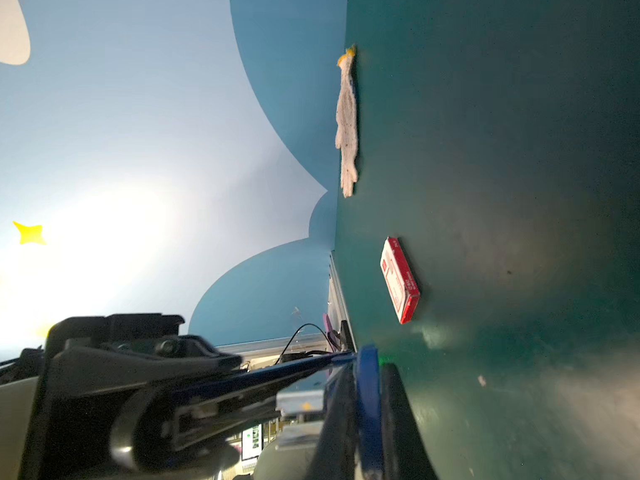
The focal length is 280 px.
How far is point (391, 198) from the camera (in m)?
0.311
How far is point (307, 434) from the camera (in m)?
0.096
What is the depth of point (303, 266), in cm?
75.8
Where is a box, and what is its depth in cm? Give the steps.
Location: (405, 293)
Edge pixels: (386, 239), (412, 315)
Size in the image = sqrt((412 - 386)^2 + (315 - 239)^2) = 80 px
Real size: about 7.5 cm
Depth = focal length * real size / size in the image = 280 * 7.5 / 80 = 26.2 cm
